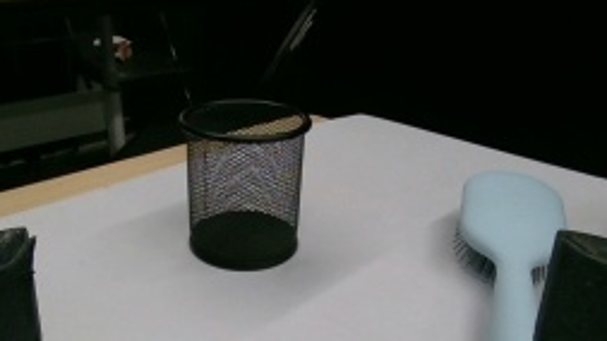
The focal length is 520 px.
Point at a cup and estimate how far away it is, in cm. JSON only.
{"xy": [245, 183], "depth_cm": 33.7}
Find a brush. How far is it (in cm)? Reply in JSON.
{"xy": [507, 272], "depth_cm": 32.0}
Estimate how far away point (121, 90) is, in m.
1.788
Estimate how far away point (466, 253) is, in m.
0.399
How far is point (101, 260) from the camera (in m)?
0.377
